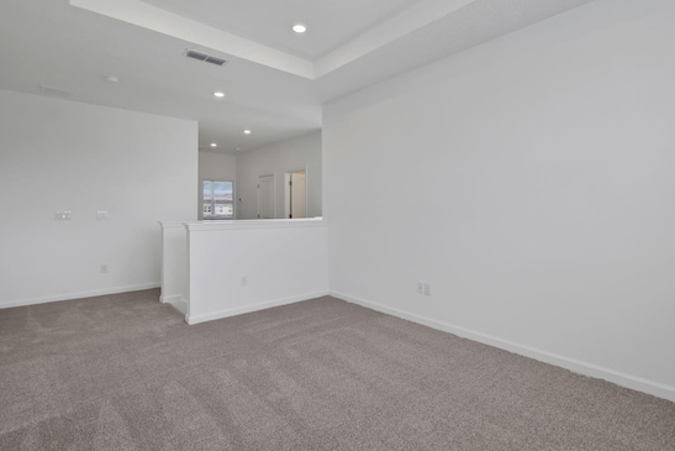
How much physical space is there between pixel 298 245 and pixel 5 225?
145 inches

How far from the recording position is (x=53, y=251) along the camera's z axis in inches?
199

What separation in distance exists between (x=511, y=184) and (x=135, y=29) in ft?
11.3

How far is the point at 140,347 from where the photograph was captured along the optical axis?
3.28m

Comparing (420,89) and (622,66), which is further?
(420,89)

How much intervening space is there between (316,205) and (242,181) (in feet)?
11.3

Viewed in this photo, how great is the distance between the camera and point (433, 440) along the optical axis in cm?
189

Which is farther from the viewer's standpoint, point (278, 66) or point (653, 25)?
point (278, 66)

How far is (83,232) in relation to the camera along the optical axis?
5.27 meters

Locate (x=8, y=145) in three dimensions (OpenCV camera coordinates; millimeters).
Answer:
(-4164, -1020, 4718)

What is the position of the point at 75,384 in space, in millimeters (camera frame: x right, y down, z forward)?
(-1826, 1114, 2603)

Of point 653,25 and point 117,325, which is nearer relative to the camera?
point 653,25

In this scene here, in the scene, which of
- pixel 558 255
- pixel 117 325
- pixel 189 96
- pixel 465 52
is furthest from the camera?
pixel 189 96

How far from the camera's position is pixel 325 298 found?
193 inches

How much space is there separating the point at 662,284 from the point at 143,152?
20.9 feet

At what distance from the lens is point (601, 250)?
99.2 inches

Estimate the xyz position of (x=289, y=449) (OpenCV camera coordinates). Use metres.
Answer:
(-0.24, 1.14, 1.85)

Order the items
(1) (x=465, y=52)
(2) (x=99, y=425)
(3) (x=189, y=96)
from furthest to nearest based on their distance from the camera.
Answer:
(3) (x=189, y=96), (1) (x=465, y=52), (2) (x=99, y=425)

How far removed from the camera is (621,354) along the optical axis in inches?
96.0

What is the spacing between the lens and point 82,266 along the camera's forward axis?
525 centimetres

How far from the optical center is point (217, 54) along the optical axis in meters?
3.52

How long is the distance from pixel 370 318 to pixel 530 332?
5.41 feet

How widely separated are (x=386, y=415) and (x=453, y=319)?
1642mm
